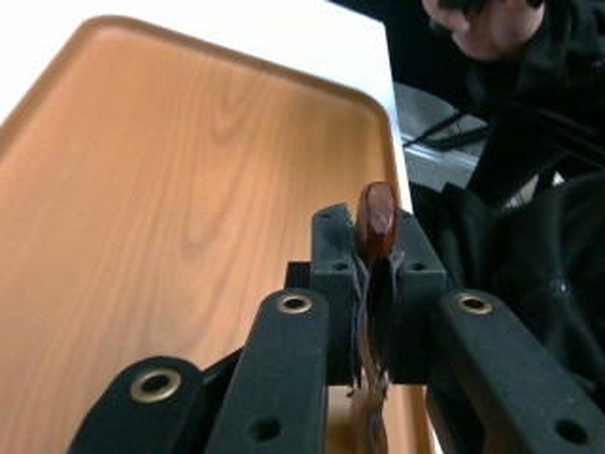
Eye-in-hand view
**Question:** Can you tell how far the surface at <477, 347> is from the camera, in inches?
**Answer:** Somewhere near 2.4 in.

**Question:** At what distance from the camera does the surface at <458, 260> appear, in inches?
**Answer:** Roughly 13.1 in from the viewpoint.

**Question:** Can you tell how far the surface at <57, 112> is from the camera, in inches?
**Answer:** Approximately 10.8 in.

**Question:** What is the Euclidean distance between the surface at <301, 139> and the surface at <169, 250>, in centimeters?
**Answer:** 14.9 cm

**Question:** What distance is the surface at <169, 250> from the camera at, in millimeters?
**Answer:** Around 240 mm.

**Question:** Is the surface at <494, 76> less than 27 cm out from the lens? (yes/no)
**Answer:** no

